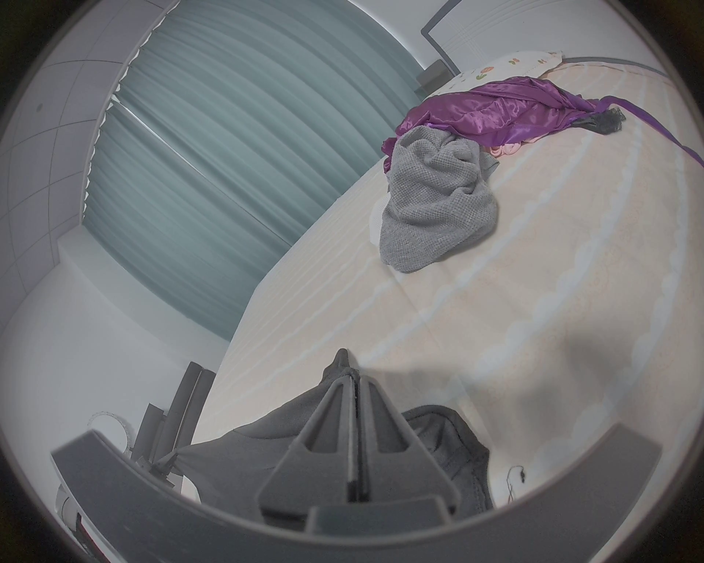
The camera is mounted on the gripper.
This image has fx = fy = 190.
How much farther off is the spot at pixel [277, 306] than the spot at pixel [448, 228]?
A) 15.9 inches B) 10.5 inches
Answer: A
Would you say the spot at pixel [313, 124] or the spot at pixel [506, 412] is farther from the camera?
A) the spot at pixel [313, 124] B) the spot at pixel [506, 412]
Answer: A
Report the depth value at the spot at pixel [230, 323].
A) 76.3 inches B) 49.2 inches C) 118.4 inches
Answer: A
